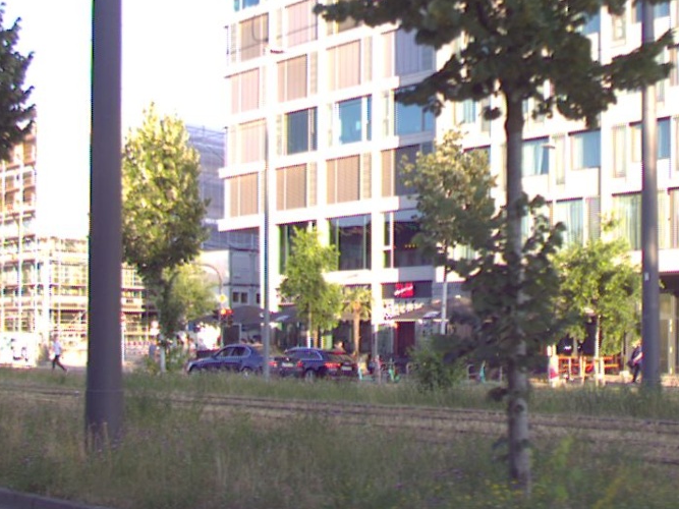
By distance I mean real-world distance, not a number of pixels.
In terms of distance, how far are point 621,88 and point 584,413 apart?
10631 millimetres

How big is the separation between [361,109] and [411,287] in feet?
33.5

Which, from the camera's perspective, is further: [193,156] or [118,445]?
[193,156]

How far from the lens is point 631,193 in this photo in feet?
135

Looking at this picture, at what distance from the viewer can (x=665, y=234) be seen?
4025cm

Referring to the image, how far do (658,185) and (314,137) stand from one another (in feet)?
76.1

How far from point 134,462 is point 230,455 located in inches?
48.7

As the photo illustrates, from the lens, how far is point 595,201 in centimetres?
4269

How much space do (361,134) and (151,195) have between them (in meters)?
28.1

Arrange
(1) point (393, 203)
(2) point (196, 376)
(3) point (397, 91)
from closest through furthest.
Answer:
(3) point (397, 91) → (2) point (196, 376) → (1) point (393, 203)

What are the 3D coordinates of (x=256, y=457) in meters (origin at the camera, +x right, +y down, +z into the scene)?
(-0.73, 1.76, 8.99)

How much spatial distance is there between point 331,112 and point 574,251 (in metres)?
24.8

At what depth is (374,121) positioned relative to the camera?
5468cm

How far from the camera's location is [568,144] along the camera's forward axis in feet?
144

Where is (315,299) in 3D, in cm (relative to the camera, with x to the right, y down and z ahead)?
(-99, 197, 4518)

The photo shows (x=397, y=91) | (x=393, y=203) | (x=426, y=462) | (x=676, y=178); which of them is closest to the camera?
(x=397, y=91)

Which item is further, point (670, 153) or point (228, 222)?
point (228, 222)

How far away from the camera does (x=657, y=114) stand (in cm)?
4080

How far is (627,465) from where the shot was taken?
8.46 meters

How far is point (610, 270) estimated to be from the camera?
3262 centimetres

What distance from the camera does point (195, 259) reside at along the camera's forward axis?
1148 inches

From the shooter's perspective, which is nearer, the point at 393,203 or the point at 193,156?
the point at 193,156

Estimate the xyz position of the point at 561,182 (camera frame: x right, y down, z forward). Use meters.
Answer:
(9.68, -2.99, 43.73)
